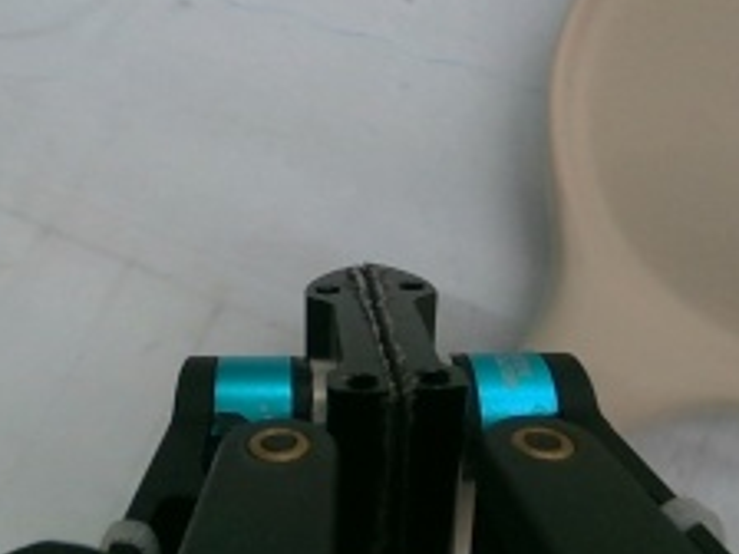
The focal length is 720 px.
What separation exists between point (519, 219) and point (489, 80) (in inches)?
1.12

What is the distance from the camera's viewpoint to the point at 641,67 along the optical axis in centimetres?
13.4

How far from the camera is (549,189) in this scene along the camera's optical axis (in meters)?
0.13

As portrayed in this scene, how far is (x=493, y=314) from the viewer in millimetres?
119

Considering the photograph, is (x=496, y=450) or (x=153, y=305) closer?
(x=496, y=450)

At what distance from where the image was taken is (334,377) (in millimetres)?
77

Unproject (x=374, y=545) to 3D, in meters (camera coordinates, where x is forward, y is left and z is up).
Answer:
(0.078, 0.000, -0.029)

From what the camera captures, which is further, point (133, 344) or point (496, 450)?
point (133, 344)

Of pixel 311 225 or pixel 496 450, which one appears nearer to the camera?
pixel 496 450

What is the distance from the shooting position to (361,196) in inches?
5.11

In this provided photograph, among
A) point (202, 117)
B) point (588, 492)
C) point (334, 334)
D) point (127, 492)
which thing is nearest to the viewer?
point (588, 492)

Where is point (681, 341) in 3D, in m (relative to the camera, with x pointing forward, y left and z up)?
(0.112, -0.046, -0.010)

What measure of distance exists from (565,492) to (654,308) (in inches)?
2.32

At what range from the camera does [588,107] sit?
132mm

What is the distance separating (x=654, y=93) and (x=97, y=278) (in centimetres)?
10.5

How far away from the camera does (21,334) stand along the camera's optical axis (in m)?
0.12

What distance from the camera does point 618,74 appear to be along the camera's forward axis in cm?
13.4

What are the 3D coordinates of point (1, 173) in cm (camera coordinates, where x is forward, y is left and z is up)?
(13.8, 7.4, 2.1)

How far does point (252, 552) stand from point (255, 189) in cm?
8.7

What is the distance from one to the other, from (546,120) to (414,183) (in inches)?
1.02

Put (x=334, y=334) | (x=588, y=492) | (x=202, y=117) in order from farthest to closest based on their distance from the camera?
(x=202, y=117) → (x=334, y=334) → (x=588, y=492)

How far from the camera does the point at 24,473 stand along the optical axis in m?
0.12

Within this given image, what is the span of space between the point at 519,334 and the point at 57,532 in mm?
81
